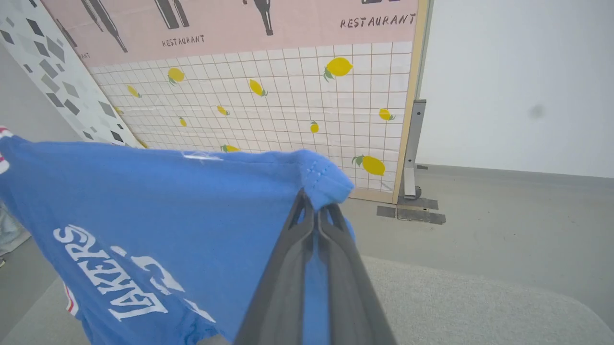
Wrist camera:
What's the distance from my viewpoint to point (116, 73)? Give it in cm. Format: JSON Answer: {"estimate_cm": 92.8}
the depth at the plain white wall near (518, 82)? Give it in cm. Format: JSON Answer: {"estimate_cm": 70.0}
When you look at this photo, can you tell me which of the two, point (550, 271) or point (435, 165), is positioned farther away from the camera that took it? Format: JSON Answer: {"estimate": "point (435, 165)"}
Could you estimate how far point (515, 109) is from the camera? Give it in cm. Format: JSON Answer: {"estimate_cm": 75.3}
What's the depth to point (137, 16)? Give it in cm. Format: JSON Answer: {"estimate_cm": 72.3}
What's the length of the vector from the plain white wall near (518, 82) to point (515, 109)? Give it in cm. Format: JSON Answer: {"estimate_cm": 9.4}
